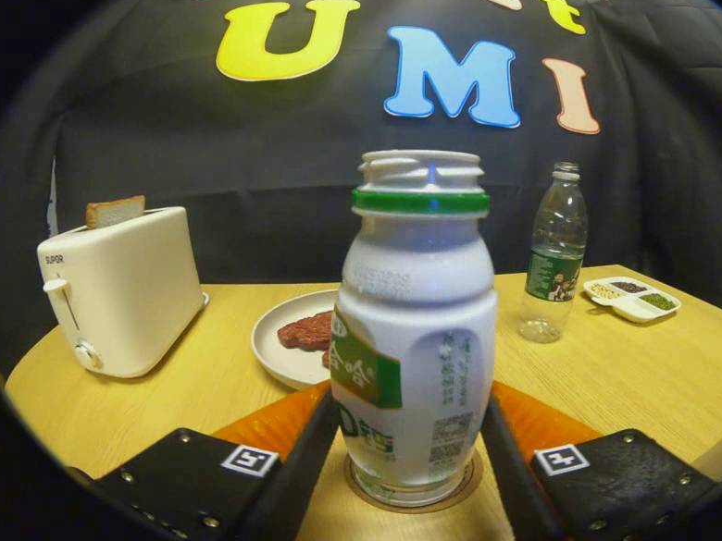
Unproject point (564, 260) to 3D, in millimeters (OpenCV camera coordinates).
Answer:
(190, -9, 234)

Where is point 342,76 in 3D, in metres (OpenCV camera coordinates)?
(-0.059, -0.444, 0.478)

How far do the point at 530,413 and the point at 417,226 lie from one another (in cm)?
9.7

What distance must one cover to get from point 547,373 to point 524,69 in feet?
2.556

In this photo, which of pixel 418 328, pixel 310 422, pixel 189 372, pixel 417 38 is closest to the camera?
pixel 418 328

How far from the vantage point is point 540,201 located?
59.3 centimetres

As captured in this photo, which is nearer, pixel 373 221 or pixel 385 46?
pixel 373 221

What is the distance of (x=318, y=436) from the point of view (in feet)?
0.335

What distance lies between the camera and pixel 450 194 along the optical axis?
0.249ft

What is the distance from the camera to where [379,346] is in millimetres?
82

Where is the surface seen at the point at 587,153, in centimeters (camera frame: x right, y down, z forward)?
(59.2, -36.1, 56.6)

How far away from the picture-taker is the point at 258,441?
8.7 cm

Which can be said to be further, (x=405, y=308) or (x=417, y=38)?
(x=417, y=38)

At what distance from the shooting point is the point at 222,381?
0.772ft

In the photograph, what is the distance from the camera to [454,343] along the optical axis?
0.079 meters

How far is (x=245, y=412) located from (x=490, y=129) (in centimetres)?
69.8

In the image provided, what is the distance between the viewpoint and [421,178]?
78mm

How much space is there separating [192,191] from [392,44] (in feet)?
1.800

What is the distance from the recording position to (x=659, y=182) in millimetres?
508

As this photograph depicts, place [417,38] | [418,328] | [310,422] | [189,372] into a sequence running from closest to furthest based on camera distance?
1. [418,328]
2. [310,422]
3. [189,372]
4. [417,38]

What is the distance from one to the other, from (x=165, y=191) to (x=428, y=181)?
0.623 m

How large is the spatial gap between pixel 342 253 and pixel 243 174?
0.877 feet
